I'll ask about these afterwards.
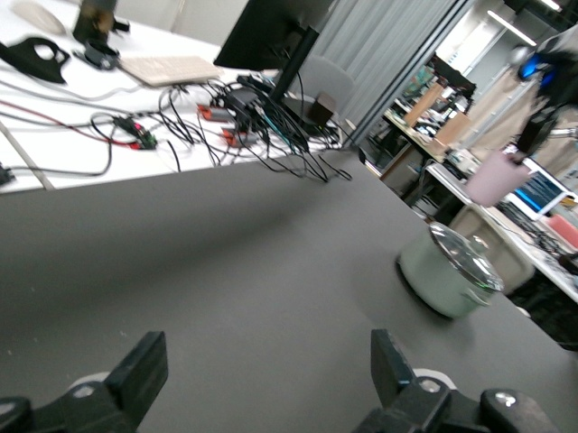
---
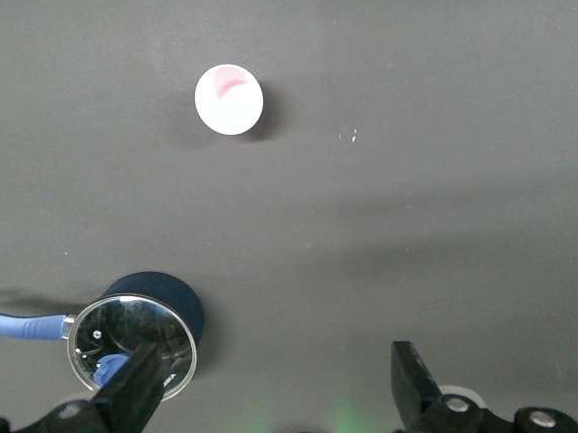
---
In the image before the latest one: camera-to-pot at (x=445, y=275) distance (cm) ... 84.2
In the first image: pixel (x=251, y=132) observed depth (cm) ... 101.2
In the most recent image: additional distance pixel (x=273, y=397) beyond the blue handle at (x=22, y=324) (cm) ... 14.1
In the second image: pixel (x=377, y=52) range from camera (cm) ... 50.2
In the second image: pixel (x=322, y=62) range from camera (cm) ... 50.6
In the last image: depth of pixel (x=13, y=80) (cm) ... 51.5
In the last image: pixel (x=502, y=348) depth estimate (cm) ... 62.8
